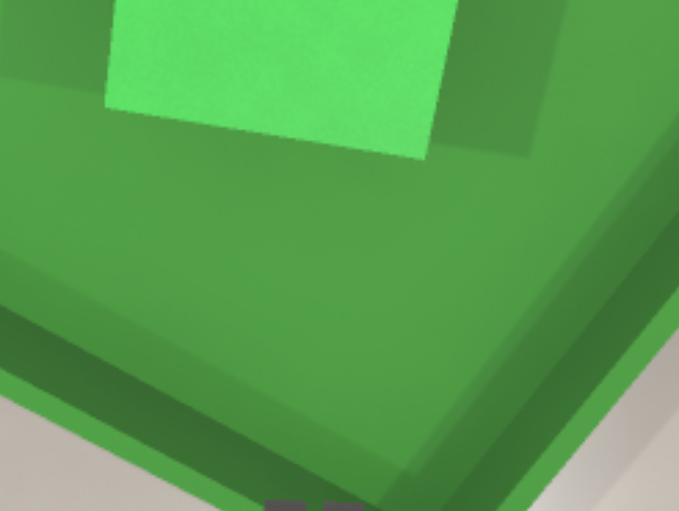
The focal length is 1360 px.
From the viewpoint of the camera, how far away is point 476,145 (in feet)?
0.905

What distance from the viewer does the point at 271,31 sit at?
0.780 feet

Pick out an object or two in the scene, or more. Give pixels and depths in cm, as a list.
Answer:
- tray (244, 274): 28.8 cm

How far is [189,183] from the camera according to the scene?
279 mm

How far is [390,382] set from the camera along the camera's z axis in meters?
0.298

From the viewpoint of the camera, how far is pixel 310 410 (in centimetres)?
30.1

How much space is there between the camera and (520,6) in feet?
0.867

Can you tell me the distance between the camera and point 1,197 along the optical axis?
0.921 feet

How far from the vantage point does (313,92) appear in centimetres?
24.2
